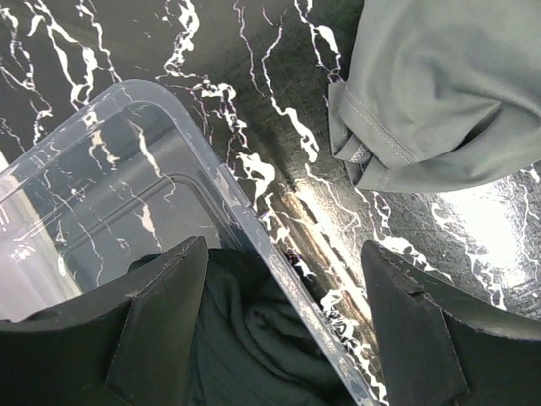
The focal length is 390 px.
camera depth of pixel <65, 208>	16 inches
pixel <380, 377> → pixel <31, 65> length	18 inches
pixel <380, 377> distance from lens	15 inches
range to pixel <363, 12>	12 inches
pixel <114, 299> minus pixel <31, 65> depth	-12 inches
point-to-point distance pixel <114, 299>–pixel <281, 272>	8 inches
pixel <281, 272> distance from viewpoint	11 inches
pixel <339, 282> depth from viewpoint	14 inches
